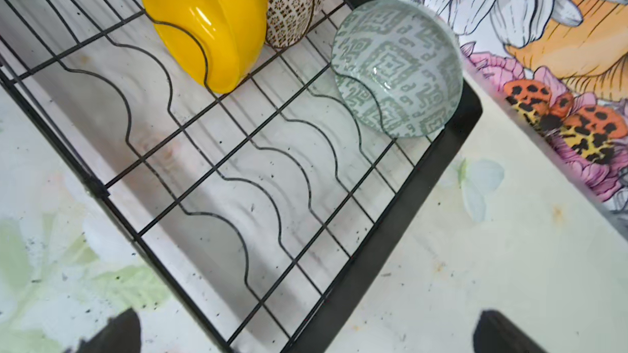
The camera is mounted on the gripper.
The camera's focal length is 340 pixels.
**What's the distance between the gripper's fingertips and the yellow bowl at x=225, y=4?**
173 mm

